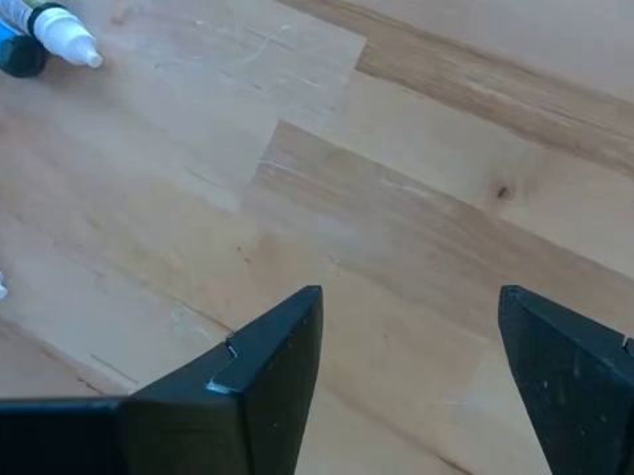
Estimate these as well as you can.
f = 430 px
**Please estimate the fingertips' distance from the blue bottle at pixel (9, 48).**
203 millimetres

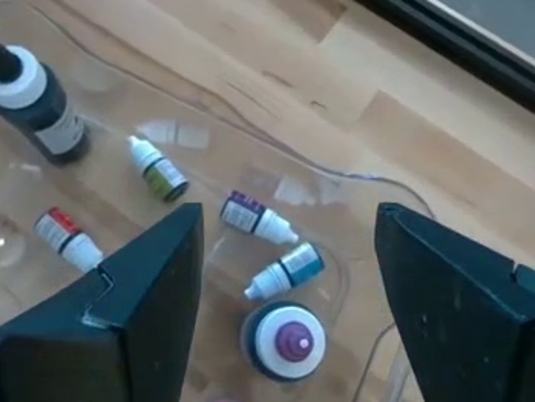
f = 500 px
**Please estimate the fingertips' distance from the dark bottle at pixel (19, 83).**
183 millimetres

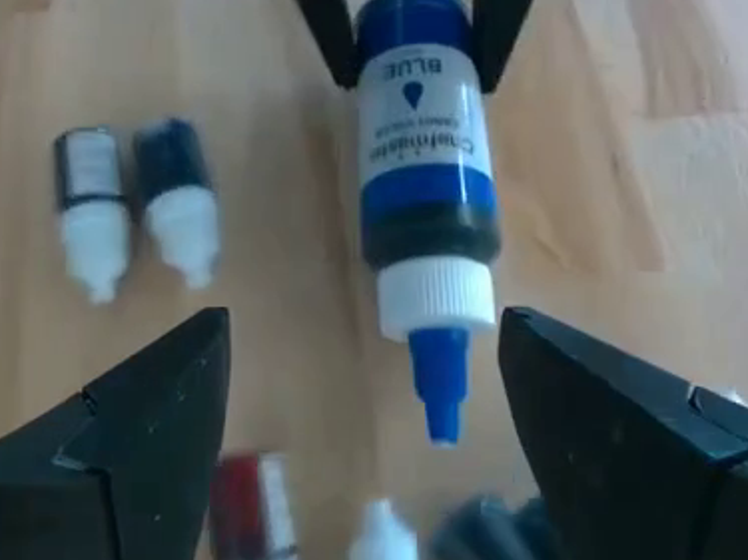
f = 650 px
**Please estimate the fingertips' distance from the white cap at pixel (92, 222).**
96 millimetres

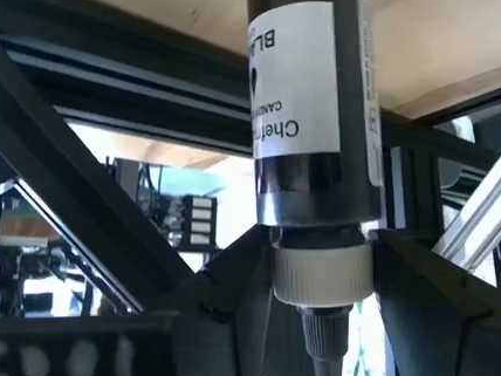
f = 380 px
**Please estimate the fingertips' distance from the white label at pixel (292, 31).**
58 millimetres

